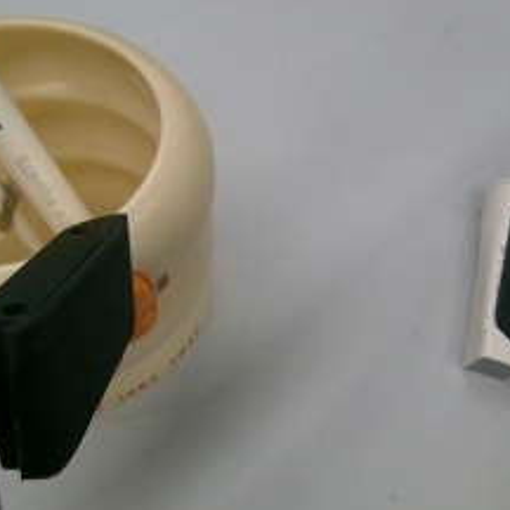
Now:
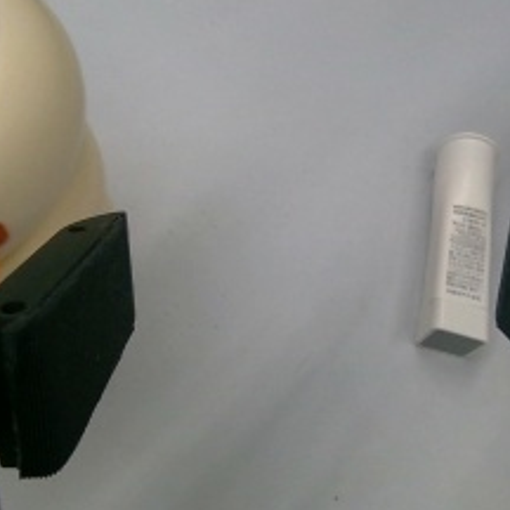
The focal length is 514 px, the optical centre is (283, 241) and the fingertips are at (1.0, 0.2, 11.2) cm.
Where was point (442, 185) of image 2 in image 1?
[489, 226]
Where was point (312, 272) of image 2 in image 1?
[372, 300]
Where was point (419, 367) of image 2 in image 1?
[465, 388]
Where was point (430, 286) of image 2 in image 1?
[477, 318]
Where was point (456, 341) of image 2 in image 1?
[500, 368]
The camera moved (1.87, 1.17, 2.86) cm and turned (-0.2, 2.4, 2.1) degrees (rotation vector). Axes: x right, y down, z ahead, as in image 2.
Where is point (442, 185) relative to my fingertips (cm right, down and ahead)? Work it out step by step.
In image 1: (489, 226)
Lens distortion: small
Without the rotation = (489, 226) rotated by (0.2, -2.4, -2.1) degrees = (464, 217)
Disparity in y = 217 − 185 = 32 px
Pixels from centre = 217 − 241 = -24 px
Depth = (focal length × move down − pixels from centre × move ahead) / disparity = (514 × 1.17 − (-24) × 2.86) / 32 = (601.38 − (-68.64)) / 32 = 670.02 / 32 = 20.9 cm
Right of the camera = (x − centre x) × depth / focal length = (442 − 283) × 20.9 / 514 = 6.5 cm
Down from the camera = (y − centre y) × depth / focal length = (185 − 241) × 20.9 / 514 = -2.3 cm
From the fingertips = (right, down, depth) − fingertips = (6.5, -2.3, 20.9) − (1.0, 0.2, 11.2) = (5.5, -2.5, 9.7) cm
Between the fingers? no
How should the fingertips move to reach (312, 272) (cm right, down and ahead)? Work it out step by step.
In image 1: (372, 300)
Lens distortion: small
Without the rotation = (372, 300) rotated by (0.2, -2.4, -2.1) degrees = (352, 295)
Disparity in x = 352 − 312 = 40 px
Pixels from centre = 352 − 283 = 69 px
Depth = (focal length × move right − pixels from centre × move ahead) / disparity = (514 × 1.87 − 69 × 2.86) / 40 = (961.18 − 197.34) / 40 = 763.84 / 40 = 19.1 cm
Right of the camera = (x − centre x) × depth / focal length = (312 − 283) × 19.1 / 514 = 1.1 cm
Down from the camera = (y − centre y) × depth / focal length = (272 − 241) × 19.1 / 514 = 1.2 cm
From the fingertips = (right, down, depth) − fingertips = (1.1, 1.2, 19.1) − (1.0, 0.2, 11.2) = (0.1, 1.0, 7.9) cm
Between the fingers? no
